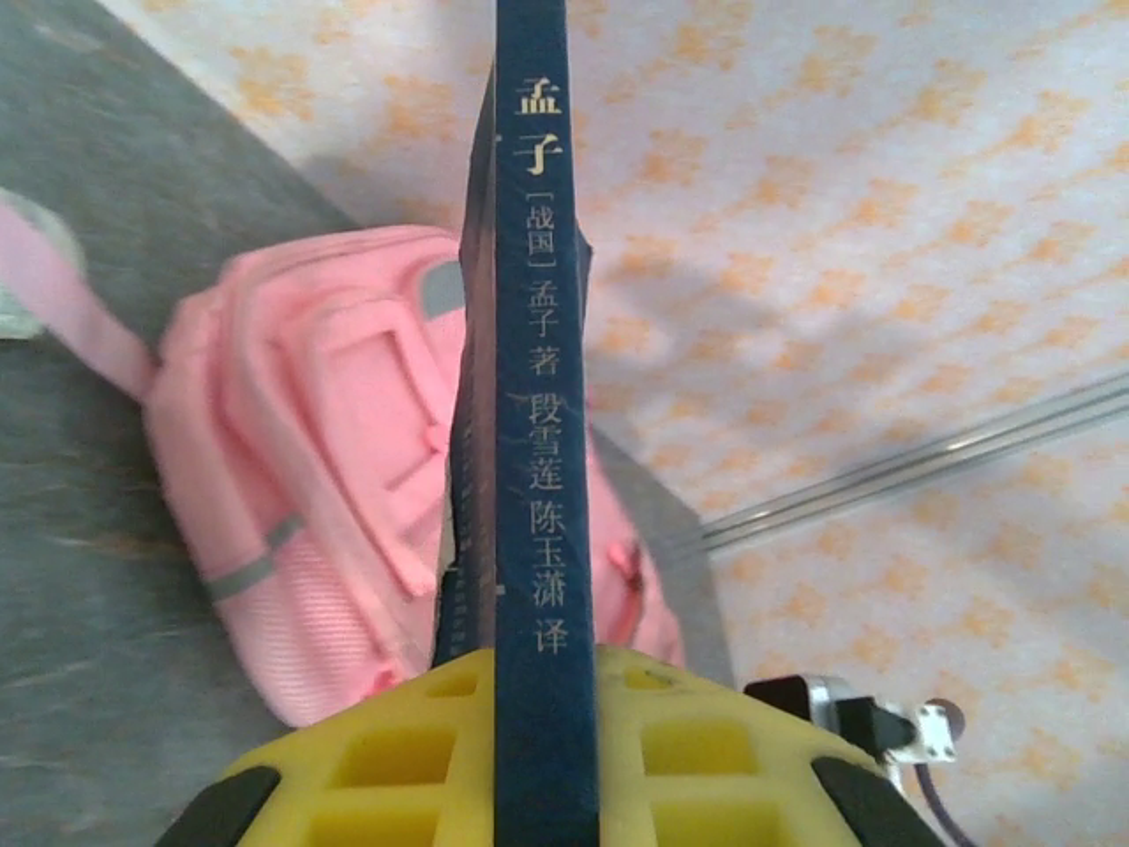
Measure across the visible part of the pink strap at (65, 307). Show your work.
Real size ≈ 2.3 cm
Edges: (47, 325), (88, 286)
Apparent size = √((88 - 47)² + (325 - 286)²) = 57 px
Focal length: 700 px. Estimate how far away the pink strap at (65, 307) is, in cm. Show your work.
Depth = focal length · real size / apparent size = 700 · 2.3 / 57 = 28.2 cm
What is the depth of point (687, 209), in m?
0.559
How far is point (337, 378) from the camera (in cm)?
34.1
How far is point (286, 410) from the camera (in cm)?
30.9
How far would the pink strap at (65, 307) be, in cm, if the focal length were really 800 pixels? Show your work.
Depth = focal length · real size / apparent size = 800 · 2.3 / 57 = 32.3 cm
